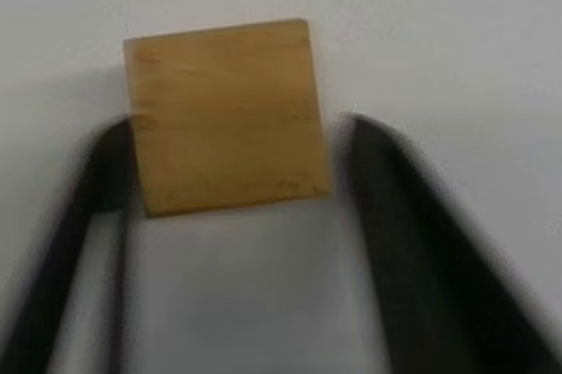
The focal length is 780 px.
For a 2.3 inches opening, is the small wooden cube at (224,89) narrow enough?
Yes.
